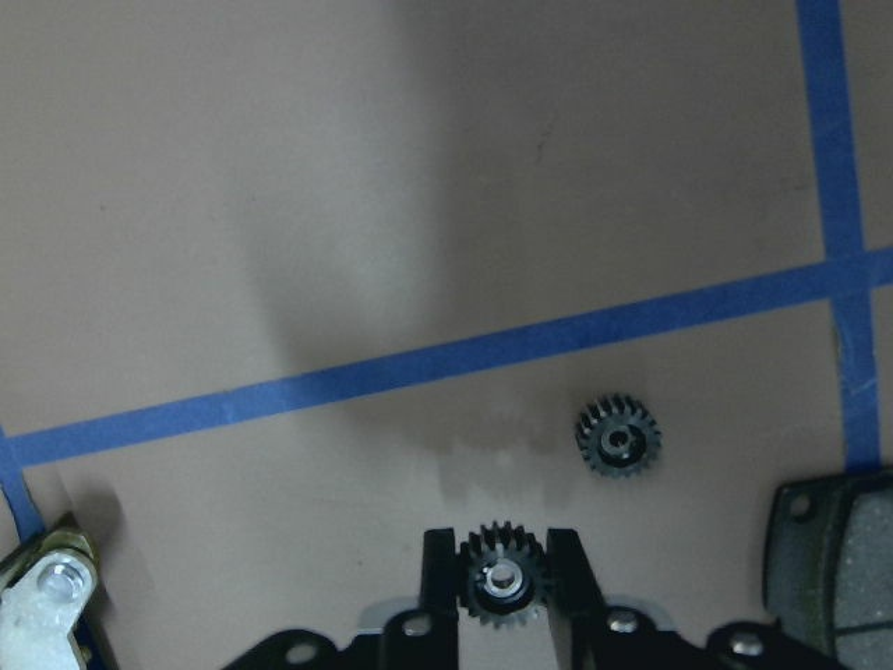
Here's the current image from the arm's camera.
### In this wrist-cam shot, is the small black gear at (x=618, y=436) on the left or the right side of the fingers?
Right.

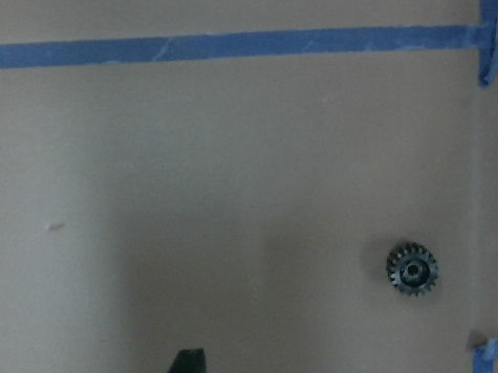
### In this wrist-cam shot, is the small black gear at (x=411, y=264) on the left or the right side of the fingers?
Right.

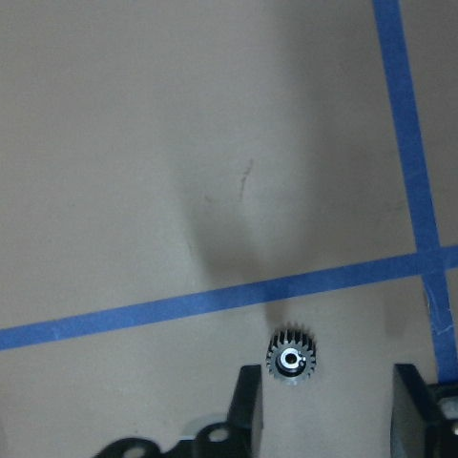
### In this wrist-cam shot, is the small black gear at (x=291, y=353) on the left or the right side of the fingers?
Left.

